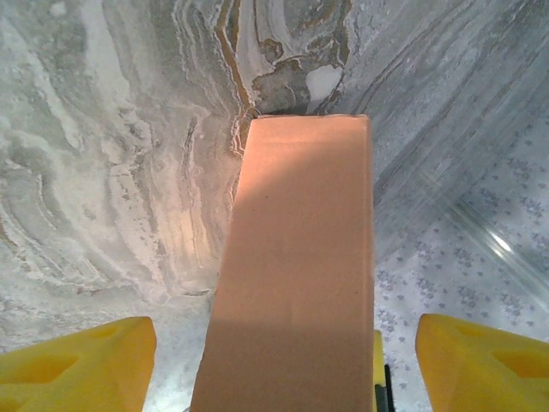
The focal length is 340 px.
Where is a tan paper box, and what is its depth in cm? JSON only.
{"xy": [290, 336], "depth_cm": 7.9}
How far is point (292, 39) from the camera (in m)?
0.104
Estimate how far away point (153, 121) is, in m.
0.096
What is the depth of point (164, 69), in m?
0.086
